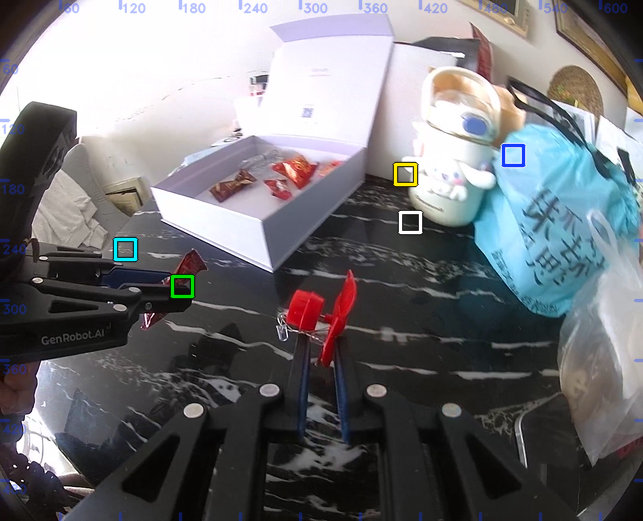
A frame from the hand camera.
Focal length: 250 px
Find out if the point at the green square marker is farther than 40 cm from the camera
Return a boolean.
False
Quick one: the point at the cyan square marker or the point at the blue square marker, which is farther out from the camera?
point at the cyan square marker
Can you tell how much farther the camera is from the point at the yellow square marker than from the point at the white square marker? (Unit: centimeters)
4.8
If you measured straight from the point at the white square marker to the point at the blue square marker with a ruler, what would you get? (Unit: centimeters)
15.5
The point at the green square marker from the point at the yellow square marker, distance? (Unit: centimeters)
33.3
